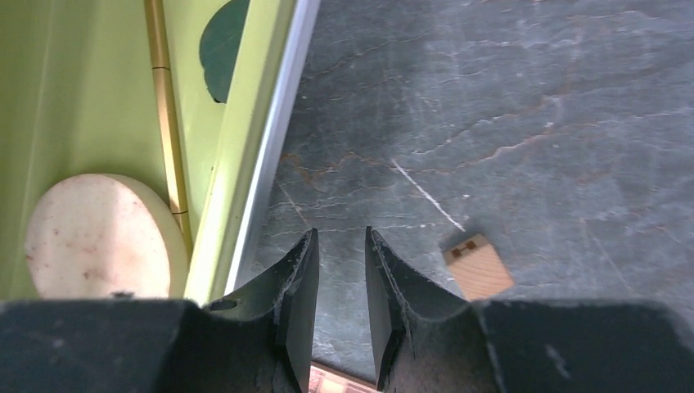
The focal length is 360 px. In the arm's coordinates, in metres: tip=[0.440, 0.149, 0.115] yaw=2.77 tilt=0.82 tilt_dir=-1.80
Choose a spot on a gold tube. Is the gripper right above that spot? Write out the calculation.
Gold tube: pixel (167, 96)
Spot straight below the gripper: (364, 210)
Offset right in the picture ~ -0.092 m
Offset up in the picture ~ 0.066 m
Picture right, in the arm's axes = (cos(yaw), sin(yaw)) = (cos(2.77), sin(2.77)) = (-0.932, 0.363)
Picture up, in the arm's axes = (-sin(yaw), cos(yaw)) = (-0.363, -0.932)
Move = offset right * picture right + offset up * picture up = -0.092 * (-0.932, 0.363) + 0.066 * (-0.363, -0.932) = (0.062, -0.095) m
Goal = tip + move = (0.440, 0.149) + (0.062, -0.095) = (0.502, 0.054) m
Distance to move = sqrt(0.062**2 + (-0.095)**2) = 0.113 m
Lined up (within 0.02 m)? 0.113 >= 0.02, so no
